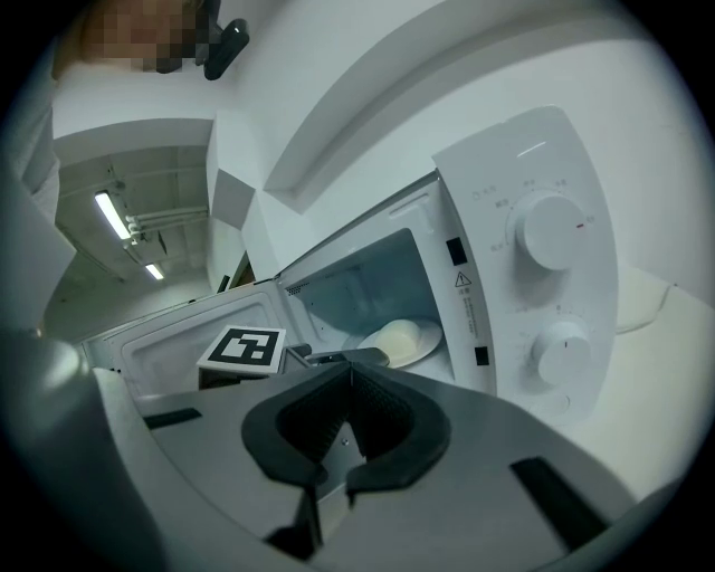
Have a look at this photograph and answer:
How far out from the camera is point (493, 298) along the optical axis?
0.091 m

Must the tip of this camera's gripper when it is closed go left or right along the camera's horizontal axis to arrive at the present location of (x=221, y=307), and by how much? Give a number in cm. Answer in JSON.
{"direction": "left", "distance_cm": 22.9}

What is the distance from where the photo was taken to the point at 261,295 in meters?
0.302

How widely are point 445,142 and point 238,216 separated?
1012 millimetres

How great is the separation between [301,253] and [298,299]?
1.416 ft

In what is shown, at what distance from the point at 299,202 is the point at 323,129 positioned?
0.364 metres

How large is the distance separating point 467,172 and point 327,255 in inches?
7.06

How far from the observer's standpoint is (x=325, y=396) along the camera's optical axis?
7.8 centimetres

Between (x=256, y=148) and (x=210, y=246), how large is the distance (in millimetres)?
2789

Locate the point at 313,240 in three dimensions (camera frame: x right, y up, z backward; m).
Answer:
(-0.200, 0.185, -0.772)

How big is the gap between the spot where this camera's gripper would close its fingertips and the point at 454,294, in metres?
0.106

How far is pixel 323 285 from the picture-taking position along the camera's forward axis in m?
0.414

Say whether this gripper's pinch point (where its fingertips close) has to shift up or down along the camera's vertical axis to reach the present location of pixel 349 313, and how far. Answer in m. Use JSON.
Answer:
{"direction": "down", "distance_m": 0.041}

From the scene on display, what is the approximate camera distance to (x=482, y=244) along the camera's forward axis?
88 mm

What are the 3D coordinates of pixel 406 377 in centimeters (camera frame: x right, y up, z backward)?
(2.8, -5.4, -8.4)

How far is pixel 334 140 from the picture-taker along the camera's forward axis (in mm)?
542

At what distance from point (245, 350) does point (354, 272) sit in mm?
401

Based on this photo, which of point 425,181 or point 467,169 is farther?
point 425,181

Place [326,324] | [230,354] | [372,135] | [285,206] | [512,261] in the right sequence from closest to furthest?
1. [512,261]
2. [230,354]
3. [326,324]
4. [372,135]
5. [285,206]

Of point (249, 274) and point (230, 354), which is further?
point (249, 274)

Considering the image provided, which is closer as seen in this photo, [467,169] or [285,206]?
[467,169]

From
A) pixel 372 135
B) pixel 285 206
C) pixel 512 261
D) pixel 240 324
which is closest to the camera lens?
pixel 512 261

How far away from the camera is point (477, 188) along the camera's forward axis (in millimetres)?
79

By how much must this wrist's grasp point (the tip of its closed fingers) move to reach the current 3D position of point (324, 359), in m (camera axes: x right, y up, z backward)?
(-0.025, -0.027, -0.053)

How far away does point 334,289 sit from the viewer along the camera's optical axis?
448 mm

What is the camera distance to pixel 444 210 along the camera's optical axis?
4.85 inches

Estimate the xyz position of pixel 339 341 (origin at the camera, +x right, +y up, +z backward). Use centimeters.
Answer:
(-4.1, -15.0, -39.9)
